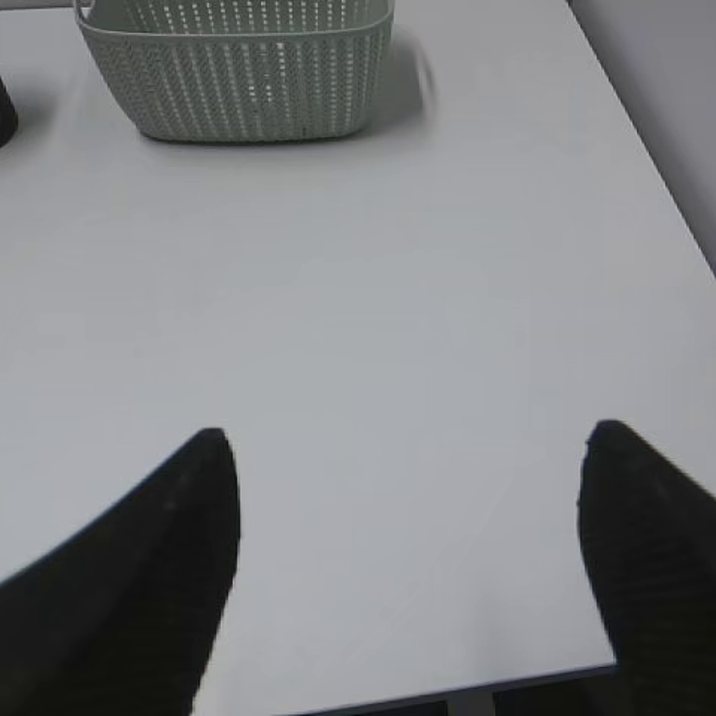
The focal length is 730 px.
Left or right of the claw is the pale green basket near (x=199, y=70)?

left

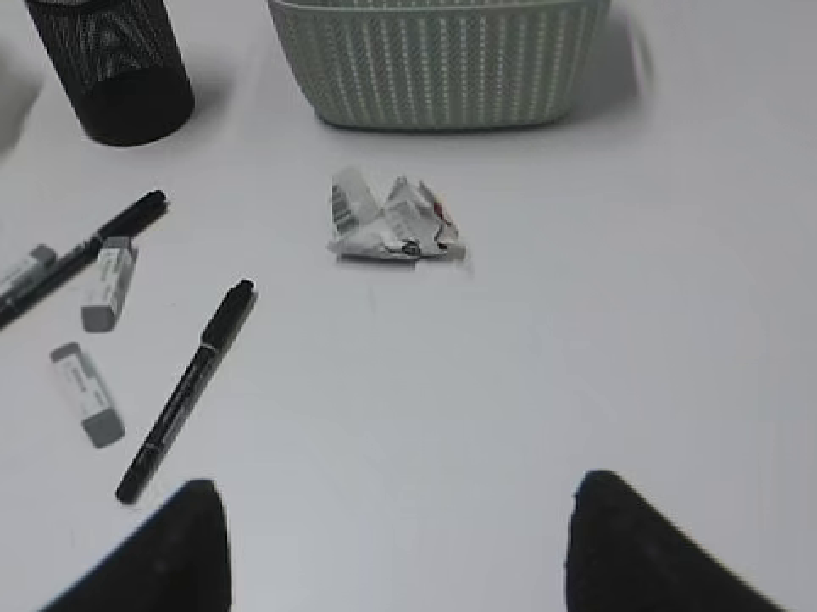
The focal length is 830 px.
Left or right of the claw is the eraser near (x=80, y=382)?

left

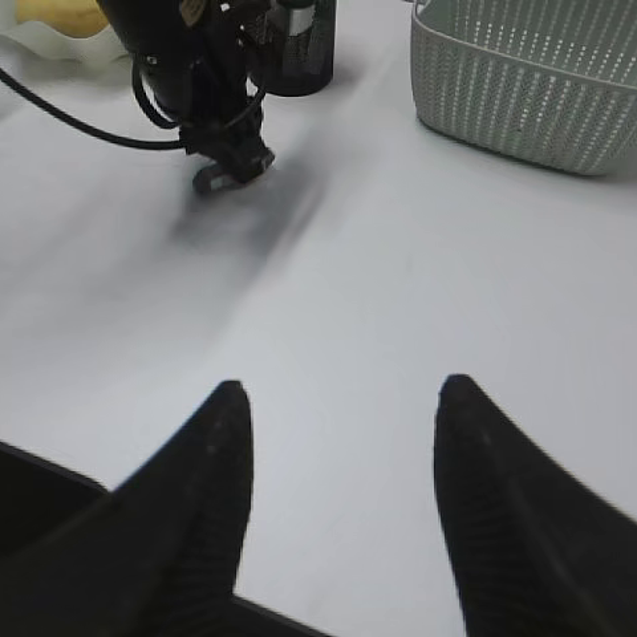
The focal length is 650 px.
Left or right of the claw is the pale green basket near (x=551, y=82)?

right

